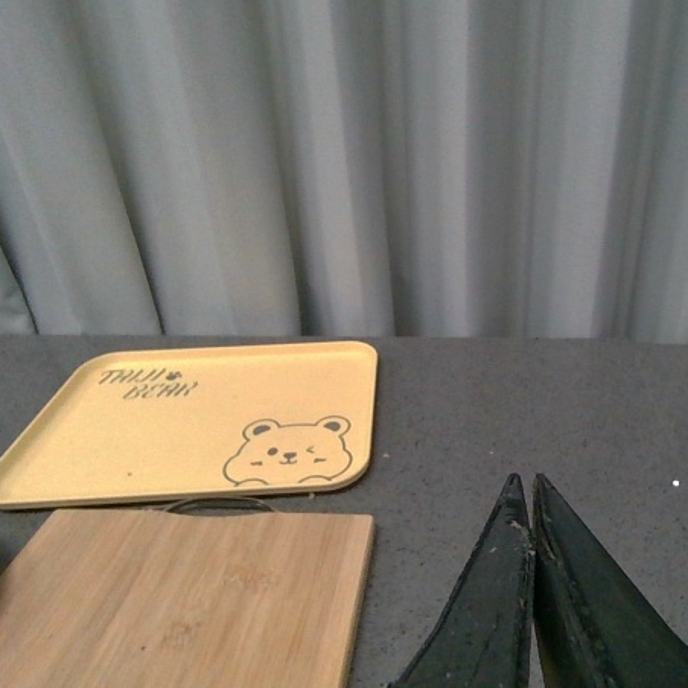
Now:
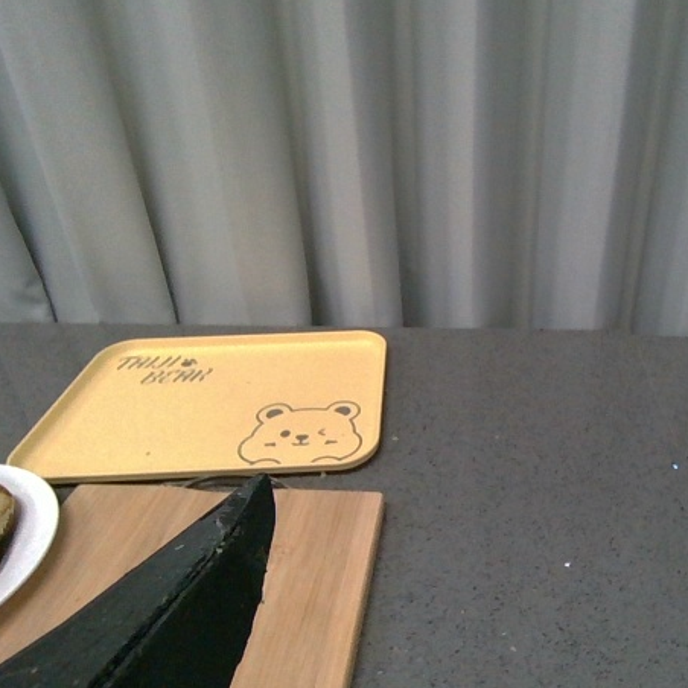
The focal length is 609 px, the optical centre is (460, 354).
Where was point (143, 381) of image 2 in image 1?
[126, 396]
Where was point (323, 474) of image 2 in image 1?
[311, 494]
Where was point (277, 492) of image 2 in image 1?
[263, 516]
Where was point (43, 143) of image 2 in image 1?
[18, 150]
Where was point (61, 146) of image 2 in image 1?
[38, 153]
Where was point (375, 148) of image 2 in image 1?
[364, 153]
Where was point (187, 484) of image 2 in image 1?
[169, 508]
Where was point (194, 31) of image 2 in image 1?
[174, 33]
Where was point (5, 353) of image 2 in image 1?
out of view
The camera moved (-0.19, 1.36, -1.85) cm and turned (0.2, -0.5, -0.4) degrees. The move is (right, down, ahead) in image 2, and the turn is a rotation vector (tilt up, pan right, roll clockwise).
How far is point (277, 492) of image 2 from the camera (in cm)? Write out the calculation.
Match in image 1: (263, 516)
Lens distortion: small
Without the rotation = (263, 516) rotated by (-0.2, 0.5, 0.4) degrees = (268, 516)
Disparity in y = 516 − 492 = 24 px
Pixels from centre = 516 − 354 = 162 px
Depth = (focal length × move down − pixels from centre × move ahead) / disparity = (609 × 1.36 − 162 × (-1.85)) / 24 = (828.24 − (-299.7)) / 24 = 1127.94 / 24 = 47.0 cm
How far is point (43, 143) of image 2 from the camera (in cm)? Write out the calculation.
Match in image 1: (18, 150)
Lens distortion: small
Without the rotation = (18, 150) rotated by (-0.2, 0.5, 0.4) degrees = (28, 151)
Disparity in x = 28 − 43 = -15 px
Pixels from centre = 28 − 460 = -432 px
Depth = (focal length × move right − pixels from centre × move ahead) / disparity = (609 × (-0.19) − (-432) × (-1.85)) / (-15) = (-115.71 − 799.2) / (-15) = -914.91 / (-15) = 61.0 cm
